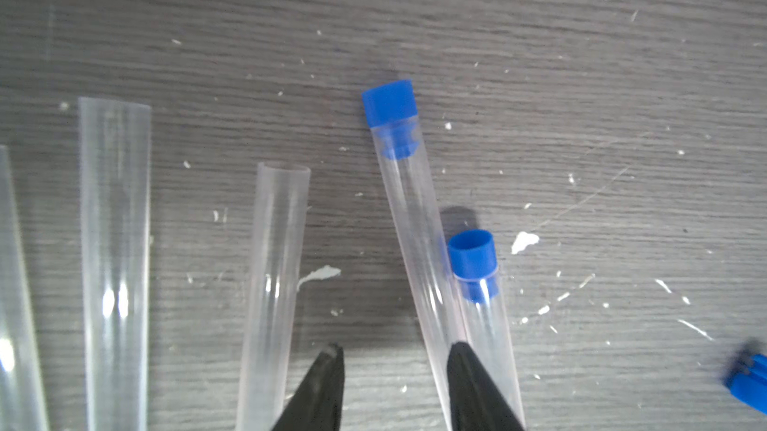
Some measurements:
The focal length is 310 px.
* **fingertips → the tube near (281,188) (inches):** 2.4
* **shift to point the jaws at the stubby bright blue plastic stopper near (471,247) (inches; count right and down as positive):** [+1.1, -1.0]
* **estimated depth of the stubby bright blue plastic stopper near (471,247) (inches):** 4.0
